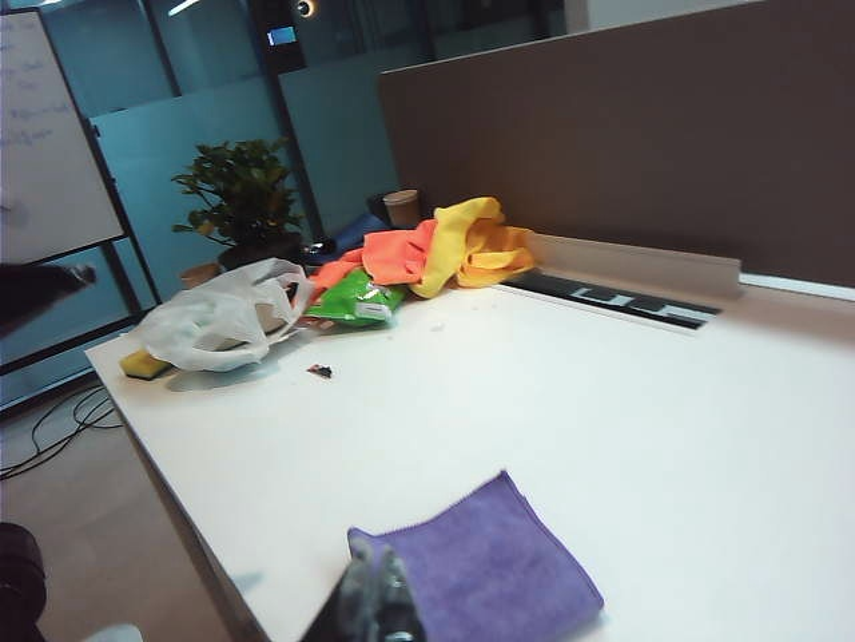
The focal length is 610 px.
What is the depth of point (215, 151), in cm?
101.8
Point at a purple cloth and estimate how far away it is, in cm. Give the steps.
Location: (490, 578)
Edge pixels: (420, 614), (538, 521)
Size in the image = √((538 - 420)² + (614 - 521)²) = 150 px
Physical size ≈ 11.3 cm
Distance = focal length × physical size / size in the image = 610 × 11.3 / 150 = 46.0 cm
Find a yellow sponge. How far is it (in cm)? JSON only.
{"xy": [140, 367], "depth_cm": 93.4}
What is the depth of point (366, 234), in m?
0.998
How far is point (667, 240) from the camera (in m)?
0.840
